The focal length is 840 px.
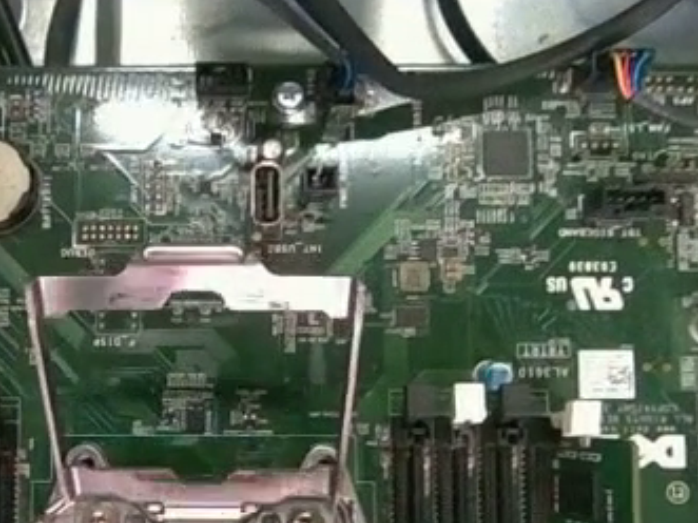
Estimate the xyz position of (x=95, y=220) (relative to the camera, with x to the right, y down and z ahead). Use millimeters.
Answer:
(-60, -10, 195)

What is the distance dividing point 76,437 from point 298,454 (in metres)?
0.052

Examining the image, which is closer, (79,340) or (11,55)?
(79,340)

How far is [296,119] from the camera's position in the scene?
20.6 centimetres

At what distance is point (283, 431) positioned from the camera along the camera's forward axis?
7.57 inches

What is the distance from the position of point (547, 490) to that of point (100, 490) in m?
0.100

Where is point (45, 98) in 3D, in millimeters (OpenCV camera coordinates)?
(-73, -40, 199)

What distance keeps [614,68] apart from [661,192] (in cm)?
3.0

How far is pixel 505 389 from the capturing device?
0.183 meters

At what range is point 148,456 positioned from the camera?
187mm

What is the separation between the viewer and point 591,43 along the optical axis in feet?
0.684

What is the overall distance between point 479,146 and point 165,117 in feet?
0.248

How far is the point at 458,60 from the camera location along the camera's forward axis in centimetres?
22.8

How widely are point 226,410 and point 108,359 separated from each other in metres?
0.030

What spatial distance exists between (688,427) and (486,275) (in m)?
0.059

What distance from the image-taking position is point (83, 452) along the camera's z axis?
18.4 centimetres

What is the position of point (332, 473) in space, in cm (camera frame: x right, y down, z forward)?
(-0.4, 4.9, 19.0)

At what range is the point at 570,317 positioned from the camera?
20.7 centimetres

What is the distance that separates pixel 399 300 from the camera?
20.2 centimetres
